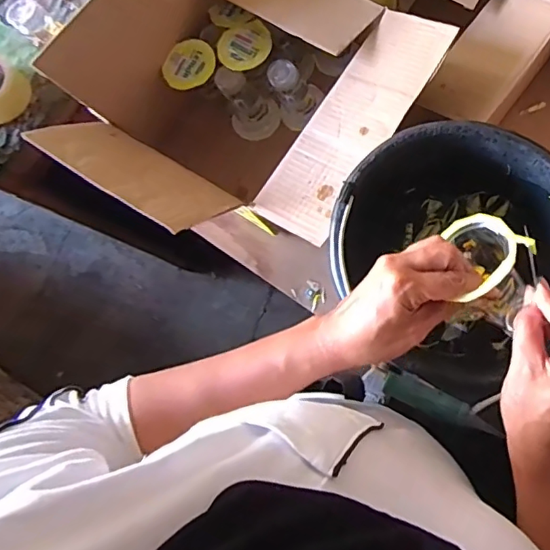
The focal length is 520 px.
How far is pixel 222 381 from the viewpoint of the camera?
43.7 cm

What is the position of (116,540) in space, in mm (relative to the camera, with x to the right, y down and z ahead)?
(-57, 102, 245)

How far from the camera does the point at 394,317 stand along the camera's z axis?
0.38 meters

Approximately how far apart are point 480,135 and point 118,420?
41.8 cm

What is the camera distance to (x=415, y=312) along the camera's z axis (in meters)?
0.39

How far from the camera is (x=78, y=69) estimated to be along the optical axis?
670mm

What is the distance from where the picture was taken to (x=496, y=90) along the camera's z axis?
61.2 centimetres

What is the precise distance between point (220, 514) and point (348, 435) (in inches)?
3.40

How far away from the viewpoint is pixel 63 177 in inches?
35.66

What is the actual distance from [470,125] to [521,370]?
0.918ft

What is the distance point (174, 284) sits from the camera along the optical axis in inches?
60.55

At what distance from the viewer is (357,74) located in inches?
25.12

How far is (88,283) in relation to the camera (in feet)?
5.29

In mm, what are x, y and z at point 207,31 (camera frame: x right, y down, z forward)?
(-90, -351, 735)

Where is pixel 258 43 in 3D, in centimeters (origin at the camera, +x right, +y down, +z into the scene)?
(-1.9, -32.0, 69.6)

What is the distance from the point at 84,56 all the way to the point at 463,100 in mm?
478
